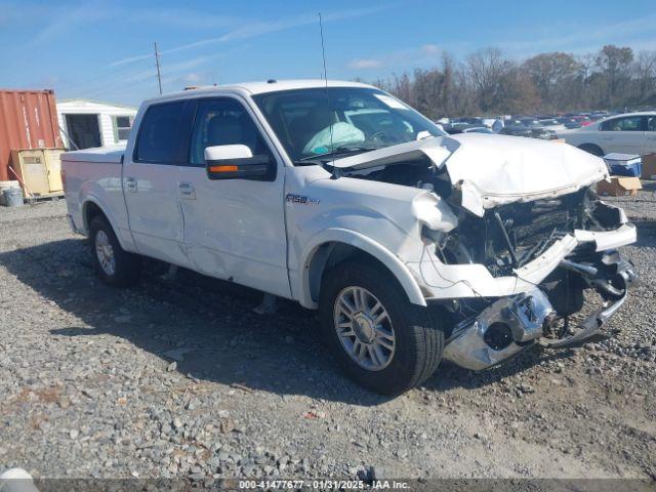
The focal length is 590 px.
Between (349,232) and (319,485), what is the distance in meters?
1.45

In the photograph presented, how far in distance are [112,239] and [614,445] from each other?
204 inches

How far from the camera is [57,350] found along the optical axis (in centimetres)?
481

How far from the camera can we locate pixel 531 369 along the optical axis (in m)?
4.10

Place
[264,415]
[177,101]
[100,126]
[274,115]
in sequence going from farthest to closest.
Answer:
[100,126] > [177,101] > [274,115] > [264,415]

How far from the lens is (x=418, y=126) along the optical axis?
503cm

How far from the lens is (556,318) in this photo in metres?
3.73

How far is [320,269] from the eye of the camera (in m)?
4.13

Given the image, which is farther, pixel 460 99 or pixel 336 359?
pixel 460 99

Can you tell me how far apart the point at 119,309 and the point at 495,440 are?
4.03m

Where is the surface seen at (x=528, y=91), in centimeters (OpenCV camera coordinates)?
(1924, -1481, 5709)

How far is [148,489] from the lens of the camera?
302 cm

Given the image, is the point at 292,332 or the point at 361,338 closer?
the point at 361,338

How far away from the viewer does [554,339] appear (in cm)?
447

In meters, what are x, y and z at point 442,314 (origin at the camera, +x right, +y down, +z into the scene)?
(0.70, 0.42, 3.62)

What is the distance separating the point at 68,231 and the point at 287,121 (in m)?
7.39

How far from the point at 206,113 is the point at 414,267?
8.37 ft

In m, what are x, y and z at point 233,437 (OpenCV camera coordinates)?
(-0.55, 1.11, 3.46)

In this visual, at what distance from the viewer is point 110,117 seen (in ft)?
89.5

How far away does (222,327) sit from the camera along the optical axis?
5.24m

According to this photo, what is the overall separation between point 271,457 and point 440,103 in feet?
172

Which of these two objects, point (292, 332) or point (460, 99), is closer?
point (292, 332)

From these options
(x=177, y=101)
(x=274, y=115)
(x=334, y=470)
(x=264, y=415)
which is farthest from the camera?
(x=177, y=101)
